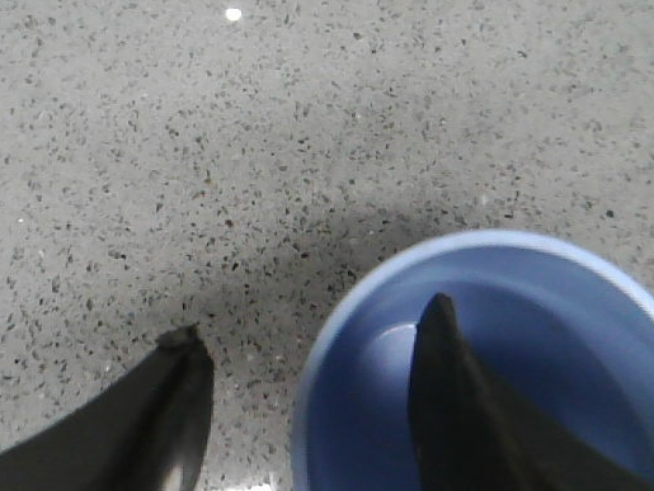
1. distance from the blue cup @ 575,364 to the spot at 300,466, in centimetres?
Around 7.3 cm
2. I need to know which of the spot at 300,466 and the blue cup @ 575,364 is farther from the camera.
The blue cup @ 575,364
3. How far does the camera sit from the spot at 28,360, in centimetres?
Around 22.0 cm
